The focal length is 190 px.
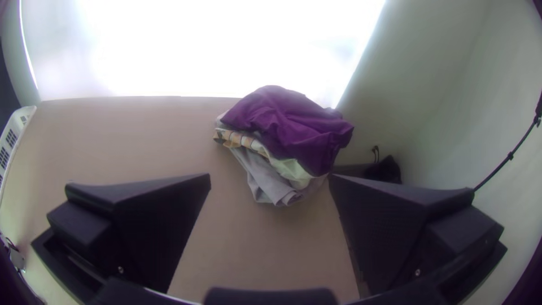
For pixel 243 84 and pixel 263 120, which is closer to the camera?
pixel 263 120

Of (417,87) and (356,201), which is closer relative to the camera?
(356,201)

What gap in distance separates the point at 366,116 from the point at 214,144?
0.92 m

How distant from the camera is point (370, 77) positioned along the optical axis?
85.2 centimetres

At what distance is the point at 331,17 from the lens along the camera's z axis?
24.72 inches

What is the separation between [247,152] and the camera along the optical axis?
1.428 ft

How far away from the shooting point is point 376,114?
3.473ft

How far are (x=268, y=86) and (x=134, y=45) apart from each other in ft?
1.98

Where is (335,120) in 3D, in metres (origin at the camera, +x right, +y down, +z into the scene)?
(0.139, -0.021, 0.410)

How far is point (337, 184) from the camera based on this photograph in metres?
0.10

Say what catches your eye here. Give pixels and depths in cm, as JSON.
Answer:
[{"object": "grey cloth", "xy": [266, 175], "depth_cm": 38.6}]

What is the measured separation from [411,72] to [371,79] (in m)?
0.28

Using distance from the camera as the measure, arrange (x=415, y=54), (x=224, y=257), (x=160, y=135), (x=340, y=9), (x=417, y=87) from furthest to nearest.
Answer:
(x=417, y=87) > (x=415, y=54) > (x=340, y=9) > (x=160, y=135) > (x=224, y=257)

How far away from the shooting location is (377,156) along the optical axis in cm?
142.0

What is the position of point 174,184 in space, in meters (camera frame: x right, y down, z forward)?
(-0.040, 0.023, 0.071)

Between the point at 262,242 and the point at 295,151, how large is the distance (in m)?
0.19

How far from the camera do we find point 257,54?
0.73m

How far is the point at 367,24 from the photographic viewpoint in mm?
648
